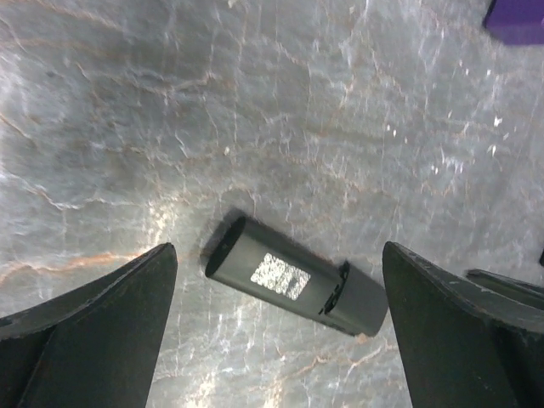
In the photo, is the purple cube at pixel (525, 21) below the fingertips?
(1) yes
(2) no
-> (2) no
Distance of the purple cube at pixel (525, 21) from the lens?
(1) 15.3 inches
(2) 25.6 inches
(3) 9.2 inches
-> (3) 9.2 inches
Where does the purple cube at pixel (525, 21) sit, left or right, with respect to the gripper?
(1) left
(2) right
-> (2) right
